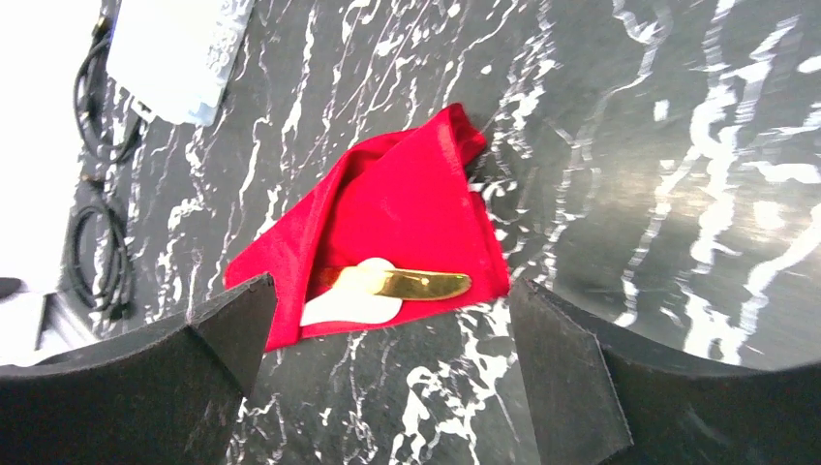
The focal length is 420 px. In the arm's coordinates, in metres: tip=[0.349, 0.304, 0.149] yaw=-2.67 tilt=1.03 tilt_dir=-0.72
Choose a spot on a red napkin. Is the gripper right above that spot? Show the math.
Red napkin: pixel (391, 208)
Going straight down, the gripper lands at: (491, 274)
Gap right in the image ≈ -0.061 m
Gap up in the image ≈ 0.040 m
Image right, in the arm's axes = (cos(yaw), sin(yaw)) = (cos(-2.67), sin(-2.67)) = (-0.891, -0.454)
Image up, in the arm's axes = (-sin(yaw), cos(yaw)) = (0.454, -0.891)
Move = gap right × image right + gap up × image up = -0.061 × (-0.891, -0.454) + 0.040 × (0.454, -0.891) = (0.073, -0.008) m
New position = tip + move = (0.349, 0.304) + (0.073, -0.008) = (0.422, 0.296) m
Distance to move = √(0.073² + (-0.008)²) = 0.073 m
Lined up (within 0.02 m)? 0.073 ≥ 0.02, so no
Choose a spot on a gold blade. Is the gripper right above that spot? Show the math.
Gold blade: pixel (409, 285)
Going straight down, the gripper lands at: (491, 274)
Gap right in the image ≈ -0.052 m
Gap up in the image ≈ -0.008 m
Image right, in the arm's axes = (cos(yaw), sin(yaw)) = (cos(-2.67), sin(-2.67)) = (-0.891, -0.454)
Image up, in the arm's axes = (-sin(yaw), cos(yaw)) = (0.454, -0.891)
Move = gap right × image right + gap up × image up = -0.052 × (-0.891, -0.454) + (-0.008) × (0.454, -0.891) = (0.043, 0.031) m
New position = tip + move = (0.349, 0.304) + (0.043, 0.031) = (0.392, 0.335) m
Distance to move = √(0.043² + 0.031²) = 0.053 m
Lined up (within 0.02 m)? 0.053 ≥ 0.02, so no
